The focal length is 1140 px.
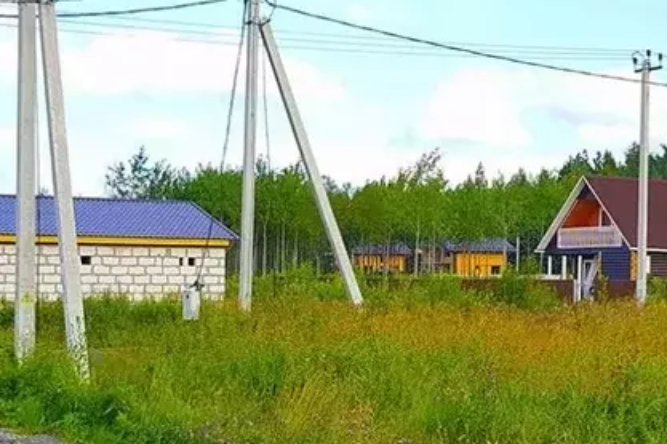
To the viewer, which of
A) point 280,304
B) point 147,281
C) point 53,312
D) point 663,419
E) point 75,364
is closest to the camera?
point 663,419

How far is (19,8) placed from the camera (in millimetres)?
14828

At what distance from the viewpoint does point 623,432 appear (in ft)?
28.9

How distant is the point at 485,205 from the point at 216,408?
67036 millimetres

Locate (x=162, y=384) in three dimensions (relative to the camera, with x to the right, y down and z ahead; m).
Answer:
(-1.79, 1.71, 11.92)

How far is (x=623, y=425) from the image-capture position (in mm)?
9041

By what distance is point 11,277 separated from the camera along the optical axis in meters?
32.7

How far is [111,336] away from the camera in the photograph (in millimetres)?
19208

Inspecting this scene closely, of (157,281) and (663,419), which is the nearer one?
(663,419)

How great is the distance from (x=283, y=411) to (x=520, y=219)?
68.4m

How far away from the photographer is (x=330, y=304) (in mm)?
19807

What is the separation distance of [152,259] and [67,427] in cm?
2367

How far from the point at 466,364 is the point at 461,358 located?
47 centimetres

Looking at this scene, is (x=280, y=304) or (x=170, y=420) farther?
(x=280, y=304)

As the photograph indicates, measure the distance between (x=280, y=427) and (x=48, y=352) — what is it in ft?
19.3

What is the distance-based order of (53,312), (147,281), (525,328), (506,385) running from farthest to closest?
(147,281), (53,312), (525,328), (506,385)

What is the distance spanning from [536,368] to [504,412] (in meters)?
2.76

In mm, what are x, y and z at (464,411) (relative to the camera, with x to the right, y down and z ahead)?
(1110, 1605, 9484)

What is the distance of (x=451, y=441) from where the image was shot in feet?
30.0

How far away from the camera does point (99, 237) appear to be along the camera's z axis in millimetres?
33744

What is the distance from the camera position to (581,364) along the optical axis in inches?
479

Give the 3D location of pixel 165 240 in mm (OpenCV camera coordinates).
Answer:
(-5071, 590, 34671)
